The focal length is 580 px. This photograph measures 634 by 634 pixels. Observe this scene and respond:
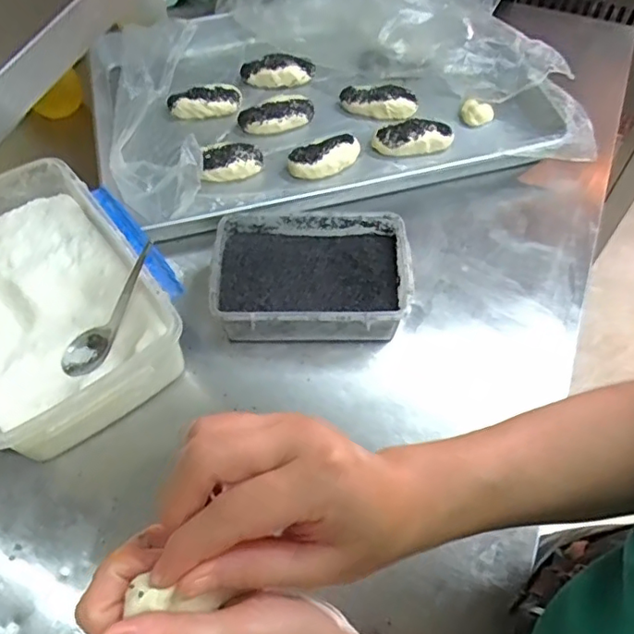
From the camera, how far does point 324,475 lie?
226 mm

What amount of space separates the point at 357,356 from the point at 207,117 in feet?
1.470

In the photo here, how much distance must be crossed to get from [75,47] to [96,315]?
1.574 ft

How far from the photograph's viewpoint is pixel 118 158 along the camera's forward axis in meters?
0.795

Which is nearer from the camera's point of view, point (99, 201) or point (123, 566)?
point (123, 566)

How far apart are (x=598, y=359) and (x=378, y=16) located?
1.138m

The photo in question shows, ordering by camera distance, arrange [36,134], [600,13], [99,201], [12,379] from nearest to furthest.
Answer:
[12,379], [99,201], [36,134], [600,13]

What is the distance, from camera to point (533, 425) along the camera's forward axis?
335 mm

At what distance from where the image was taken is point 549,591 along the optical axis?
443 millimetres

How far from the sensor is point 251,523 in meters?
0.222

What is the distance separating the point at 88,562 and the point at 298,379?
266mm

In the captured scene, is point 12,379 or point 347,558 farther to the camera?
point 12,379

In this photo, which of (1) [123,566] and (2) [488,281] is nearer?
(1) [123,566]

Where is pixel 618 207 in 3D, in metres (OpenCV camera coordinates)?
(0.686, -0.249, 1.316)

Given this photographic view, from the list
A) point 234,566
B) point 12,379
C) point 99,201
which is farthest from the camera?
point 99,201

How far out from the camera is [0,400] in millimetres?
569

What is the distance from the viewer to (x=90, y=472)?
584mm

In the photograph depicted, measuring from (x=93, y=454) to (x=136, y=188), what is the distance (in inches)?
13.83

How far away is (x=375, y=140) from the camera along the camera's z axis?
2.673 feet

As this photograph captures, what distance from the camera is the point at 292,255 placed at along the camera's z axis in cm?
66.4

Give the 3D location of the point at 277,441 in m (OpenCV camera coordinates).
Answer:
(-0.016, 0.051, 0.237)

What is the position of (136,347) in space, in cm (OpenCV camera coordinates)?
(-19.3, 3.3, 61.9)

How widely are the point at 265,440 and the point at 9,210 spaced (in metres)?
0.601
